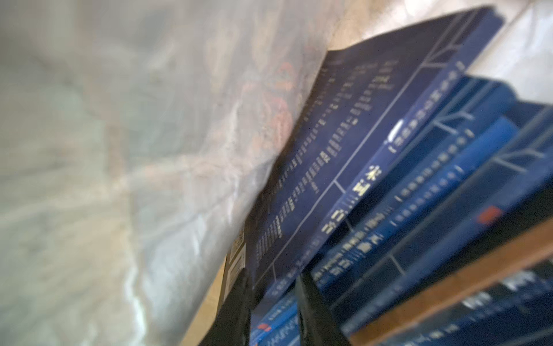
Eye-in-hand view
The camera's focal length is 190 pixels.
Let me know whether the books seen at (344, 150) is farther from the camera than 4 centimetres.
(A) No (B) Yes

B

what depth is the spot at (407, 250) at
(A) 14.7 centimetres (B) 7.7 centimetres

B

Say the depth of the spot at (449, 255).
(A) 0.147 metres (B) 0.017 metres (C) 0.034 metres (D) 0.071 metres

D

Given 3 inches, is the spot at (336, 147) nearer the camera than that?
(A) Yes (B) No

B

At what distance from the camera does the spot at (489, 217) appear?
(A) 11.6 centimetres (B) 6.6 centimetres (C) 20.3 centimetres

B

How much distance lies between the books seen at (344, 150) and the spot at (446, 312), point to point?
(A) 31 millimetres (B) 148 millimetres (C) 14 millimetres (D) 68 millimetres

D

